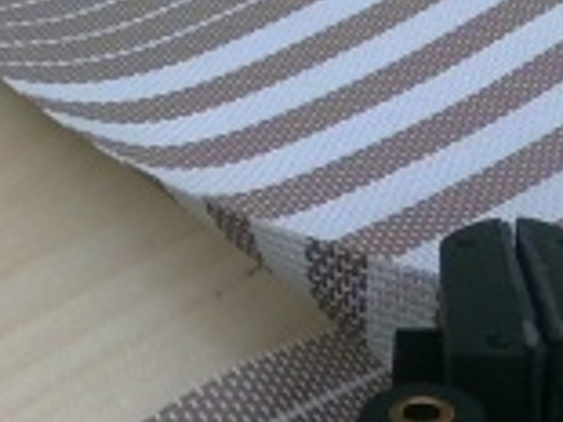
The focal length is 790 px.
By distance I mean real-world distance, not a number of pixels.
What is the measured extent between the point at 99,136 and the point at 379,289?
0.096m

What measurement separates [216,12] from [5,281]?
3.70 inches

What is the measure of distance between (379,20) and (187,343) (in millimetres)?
105

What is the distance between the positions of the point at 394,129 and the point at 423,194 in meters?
0.022

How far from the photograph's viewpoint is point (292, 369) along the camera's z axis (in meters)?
0.165

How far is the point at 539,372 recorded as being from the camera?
0.260ft

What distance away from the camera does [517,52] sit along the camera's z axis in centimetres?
21.2

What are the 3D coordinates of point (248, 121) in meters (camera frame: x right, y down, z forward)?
(-0.007, -0.023, 0.210)

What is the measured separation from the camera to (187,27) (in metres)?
0.234

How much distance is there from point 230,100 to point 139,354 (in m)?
0.071

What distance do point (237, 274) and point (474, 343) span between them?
0.117 m

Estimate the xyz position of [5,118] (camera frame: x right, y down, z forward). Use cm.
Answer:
(-7.0, -2.4, 22.5)

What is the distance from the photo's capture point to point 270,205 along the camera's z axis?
0.192m

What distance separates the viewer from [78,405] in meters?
0.180

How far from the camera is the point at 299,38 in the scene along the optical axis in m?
0.225

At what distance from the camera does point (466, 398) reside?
0.073 meters

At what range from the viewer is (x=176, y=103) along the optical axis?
21.6 cm

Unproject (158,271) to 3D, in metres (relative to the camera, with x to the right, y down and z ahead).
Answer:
(-0.028, 0.014, 0.196)
